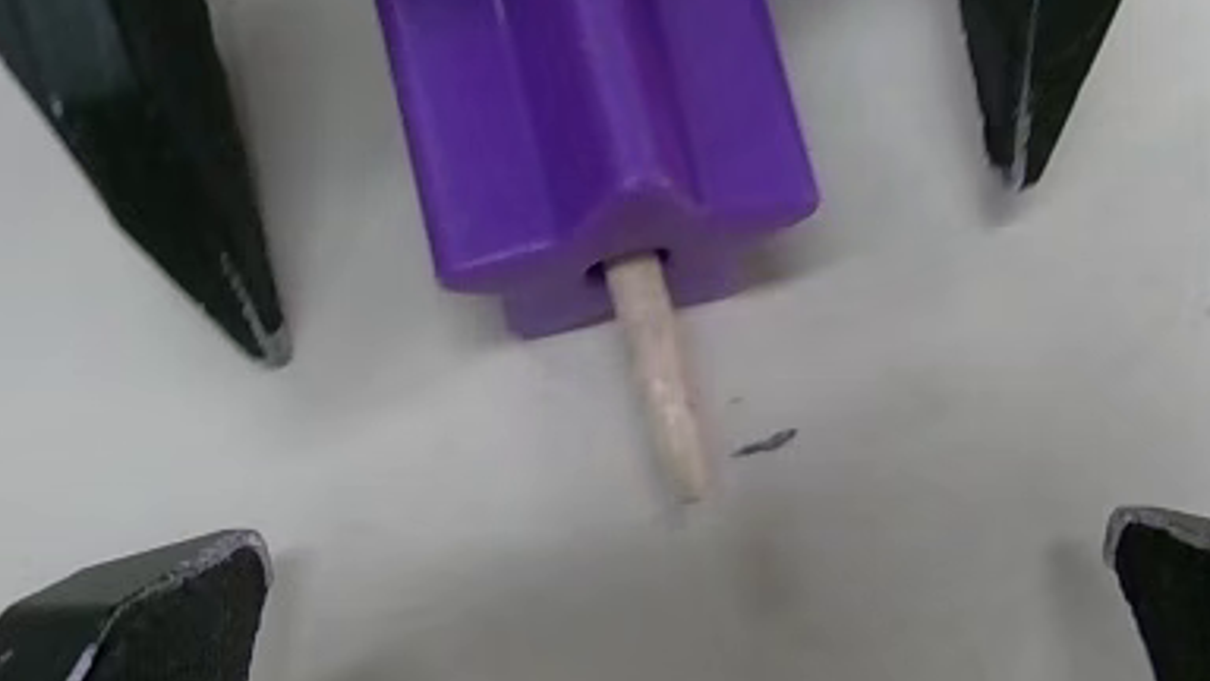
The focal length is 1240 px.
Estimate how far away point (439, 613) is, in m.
0.114
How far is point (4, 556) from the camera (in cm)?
11.4
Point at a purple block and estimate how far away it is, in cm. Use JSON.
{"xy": [597, 108], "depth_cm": 9.6}
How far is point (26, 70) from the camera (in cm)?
9.5
